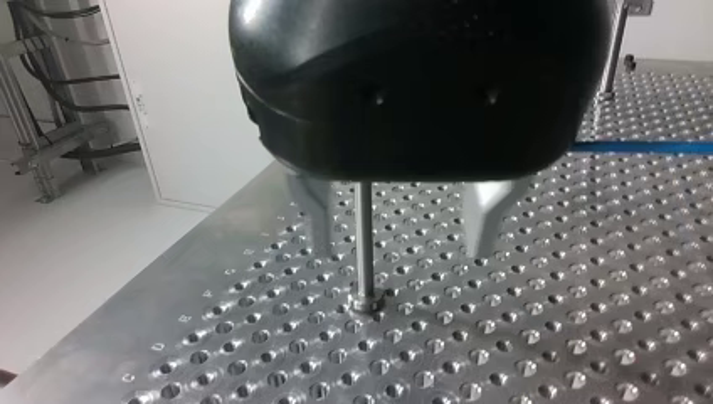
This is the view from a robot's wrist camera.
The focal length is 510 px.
<question>What's the z-distance of the spot at (451, 283) from the camera?</question>
<answer>27.6 centimeters</answer>
<question>The spot at (266, 241) — depth?</question>
<answer>31.8 centimeters</answer>
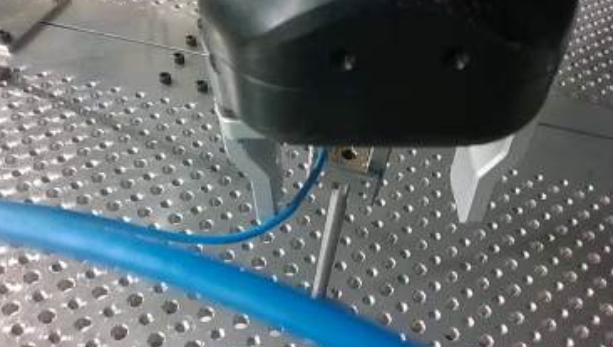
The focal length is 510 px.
<question>What's the z-distance of the spot at (451, 233) from the camera?</question>
<answer>34.4 centimeters</answer>
<question>The spot at (372, 282) — depth?</question>
<answer>31.1 centimeters</answer>
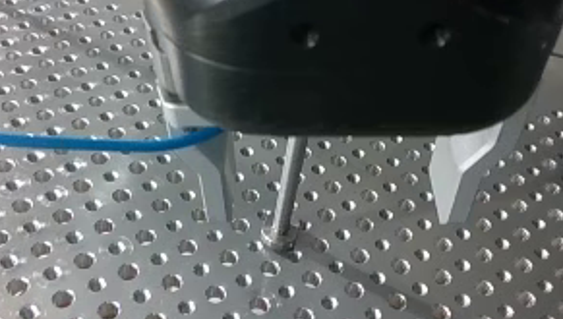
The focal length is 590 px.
<question>What's the z-distance of the spot at (511, 190) from the camera?</question>
<answer>32.5 centimeters</answer>
<question>The spot at (534, 167) — depth?</question>
<answer>34.1 centimeters</answer>
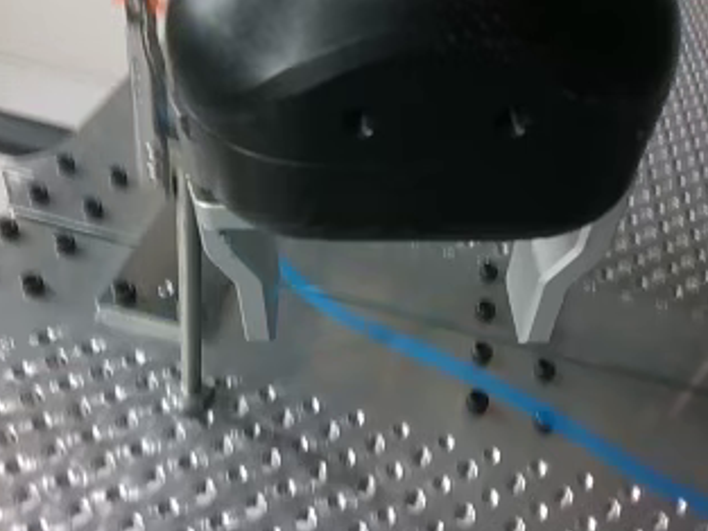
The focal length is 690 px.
<question>What's the z-distance of the spot at (93, 41) from the camera?</question>
<answer>166.4 centimeters</answer>
<question>The spot at (688, 141) — depth?</question>
<answer>52.8 centimeters</answer>
